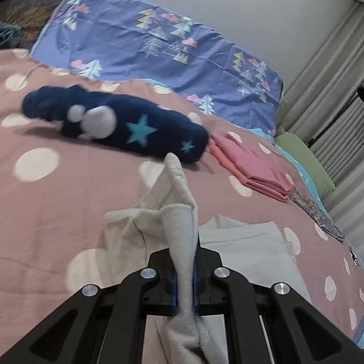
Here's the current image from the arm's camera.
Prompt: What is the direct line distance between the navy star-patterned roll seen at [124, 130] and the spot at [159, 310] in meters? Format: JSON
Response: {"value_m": 0.31}

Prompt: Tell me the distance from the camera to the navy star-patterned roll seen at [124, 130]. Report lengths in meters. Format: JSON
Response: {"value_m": 0.32}

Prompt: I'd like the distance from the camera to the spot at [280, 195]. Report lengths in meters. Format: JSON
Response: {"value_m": 0.49}

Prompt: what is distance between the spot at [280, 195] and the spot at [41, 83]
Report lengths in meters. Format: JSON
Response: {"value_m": 0.73}

